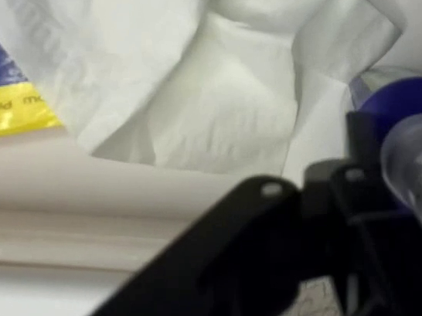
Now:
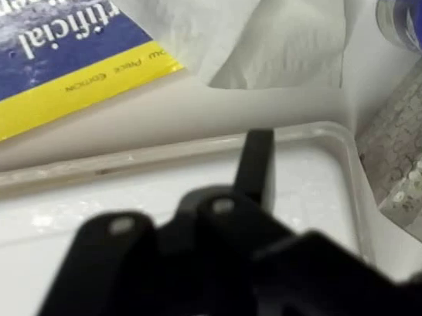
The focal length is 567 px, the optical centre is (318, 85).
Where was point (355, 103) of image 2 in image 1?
hidden
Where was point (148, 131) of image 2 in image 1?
[25, 191]
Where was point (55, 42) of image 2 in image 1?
out of view
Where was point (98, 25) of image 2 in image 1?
out of view
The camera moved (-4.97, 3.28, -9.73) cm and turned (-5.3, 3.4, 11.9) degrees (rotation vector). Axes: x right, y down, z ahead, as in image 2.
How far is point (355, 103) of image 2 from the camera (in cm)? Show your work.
Same point in image 1: hidden, so can't triangulate
Depth: about 43.2 cm
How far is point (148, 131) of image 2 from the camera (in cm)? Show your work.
Same point in image 1: (25, 191)
Lens distortion: small
Without the rotation = (25, 191) rotated by (5.3, -3.4, -11.9) degrees = (11, 202)
Shift in x = 11 - 148 = -137 px
Pixels from centre = 11 - 318 = -307 px
Depth = (focal length * move right - pixels from centre * move ahead) / shift = (567 * (-4.97) - (-307) * (-9.73)) / (-137) = (-2817.99 - 2987.11) / (-137) = -5805.1 / (-137) = 42.4 cm
